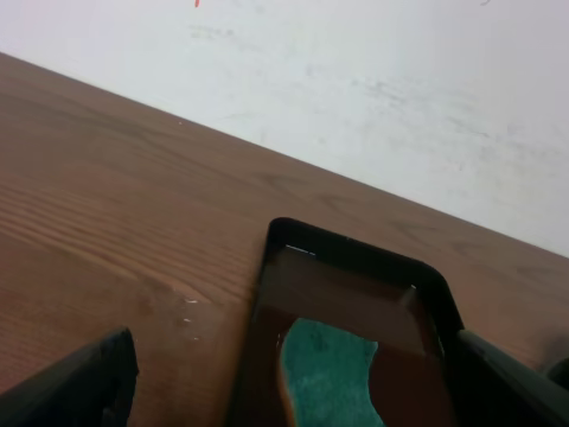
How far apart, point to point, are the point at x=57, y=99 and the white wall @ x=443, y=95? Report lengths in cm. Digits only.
52.6
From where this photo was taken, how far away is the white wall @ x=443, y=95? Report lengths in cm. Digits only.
53.2
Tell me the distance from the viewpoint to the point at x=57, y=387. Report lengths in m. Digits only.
0.067
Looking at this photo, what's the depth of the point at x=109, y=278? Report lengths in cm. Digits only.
30.5
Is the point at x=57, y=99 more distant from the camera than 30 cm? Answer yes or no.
yes
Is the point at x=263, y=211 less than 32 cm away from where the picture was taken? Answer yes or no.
no
